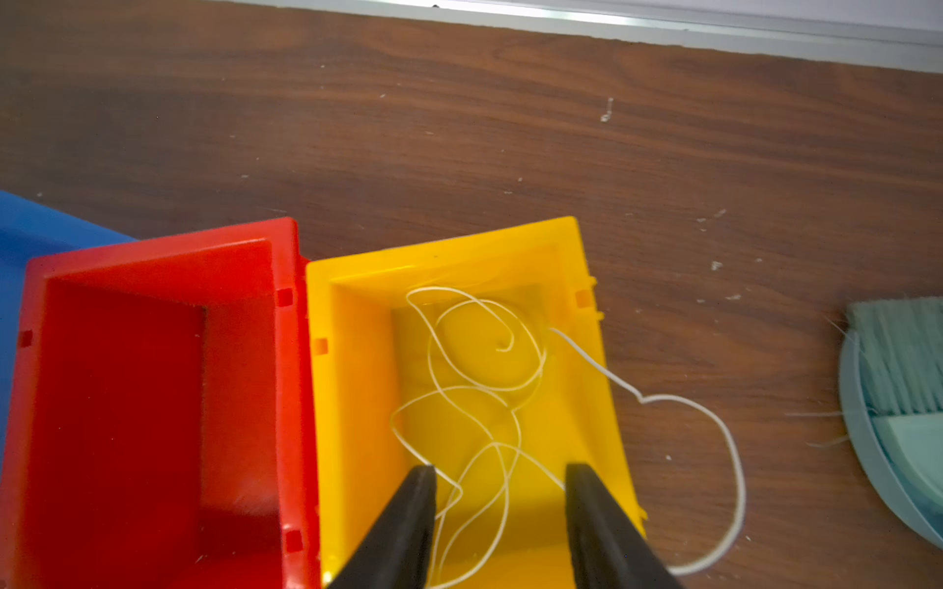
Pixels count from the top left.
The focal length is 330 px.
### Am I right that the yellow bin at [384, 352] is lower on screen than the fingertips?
no

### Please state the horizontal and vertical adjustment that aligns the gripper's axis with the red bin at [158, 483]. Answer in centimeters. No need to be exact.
left by 18 cm; down by 8 cm

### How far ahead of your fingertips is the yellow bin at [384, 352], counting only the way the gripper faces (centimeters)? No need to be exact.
roughly 10 cm

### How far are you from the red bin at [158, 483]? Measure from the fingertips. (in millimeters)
roughly 202 mm

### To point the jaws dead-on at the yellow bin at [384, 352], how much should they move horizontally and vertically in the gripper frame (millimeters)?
left by 60 mm; down by 26 mm

